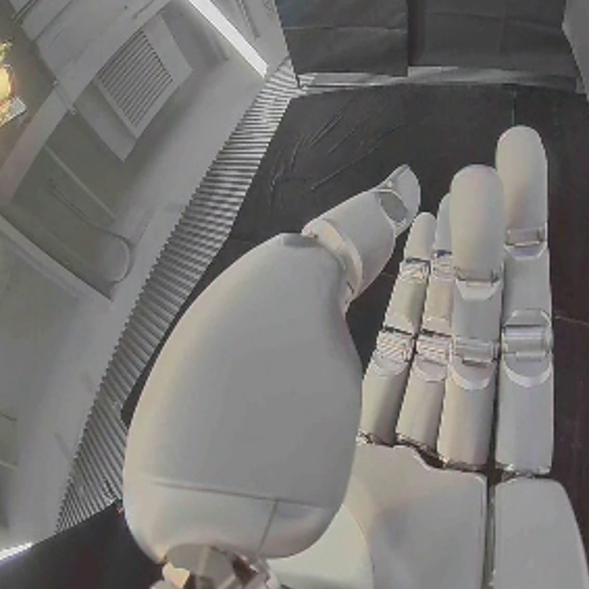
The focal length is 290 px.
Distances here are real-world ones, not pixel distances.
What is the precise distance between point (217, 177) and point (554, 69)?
1.797 meters

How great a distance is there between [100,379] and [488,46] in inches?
95.66

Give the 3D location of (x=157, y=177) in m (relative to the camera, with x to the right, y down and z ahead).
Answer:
(-0.947, -0.615, 1.765)

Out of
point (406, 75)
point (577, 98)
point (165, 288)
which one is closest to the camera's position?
point (577, 98)

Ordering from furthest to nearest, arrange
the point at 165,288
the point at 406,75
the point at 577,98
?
the point at 165,288 > the point at 406,75 > the point at 577,98

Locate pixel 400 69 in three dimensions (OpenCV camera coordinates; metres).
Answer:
(0.478, -0.856, 1.110)

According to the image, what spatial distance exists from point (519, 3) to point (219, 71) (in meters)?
1.960

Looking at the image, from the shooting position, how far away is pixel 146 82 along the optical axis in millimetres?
1559

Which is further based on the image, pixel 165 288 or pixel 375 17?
pixel 165 288

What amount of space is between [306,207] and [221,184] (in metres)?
0.678

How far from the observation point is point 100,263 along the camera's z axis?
1632mm

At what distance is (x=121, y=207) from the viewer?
1675 millimetres

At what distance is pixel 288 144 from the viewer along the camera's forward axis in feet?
4.558

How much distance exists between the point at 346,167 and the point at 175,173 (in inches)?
49.71

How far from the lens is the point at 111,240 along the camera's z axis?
1.649m

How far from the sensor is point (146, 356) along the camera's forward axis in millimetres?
1381

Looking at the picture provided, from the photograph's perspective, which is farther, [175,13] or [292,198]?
[175,13]

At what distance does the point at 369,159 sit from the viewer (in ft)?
3.532

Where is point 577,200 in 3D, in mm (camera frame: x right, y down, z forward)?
(925, -245, 611)

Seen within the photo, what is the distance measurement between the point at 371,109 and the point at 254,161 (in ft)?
2.169

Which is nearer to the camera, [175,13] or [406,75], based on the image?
[406,75]

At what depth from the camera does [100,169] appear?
60.89 inches

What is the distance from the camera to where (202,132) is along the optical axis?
184.4 cm
